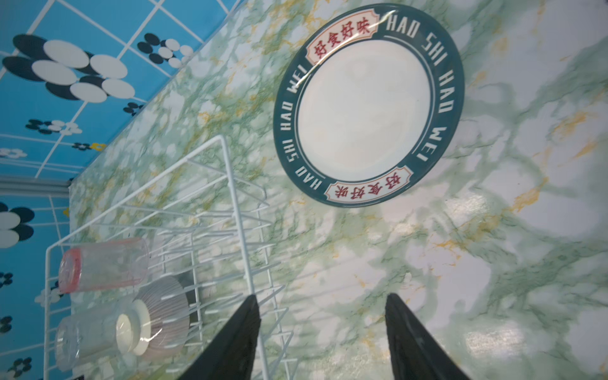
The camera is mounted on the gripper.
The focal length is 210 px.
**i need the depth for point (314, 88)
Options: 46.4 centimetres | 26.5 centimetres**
26.5 centimetres

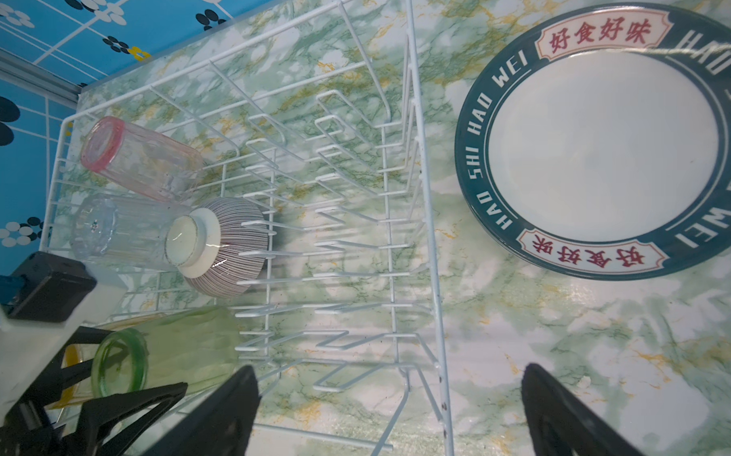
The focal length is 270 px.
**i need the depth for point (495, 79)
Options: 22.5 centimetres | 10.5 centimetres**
22.5 centimetres

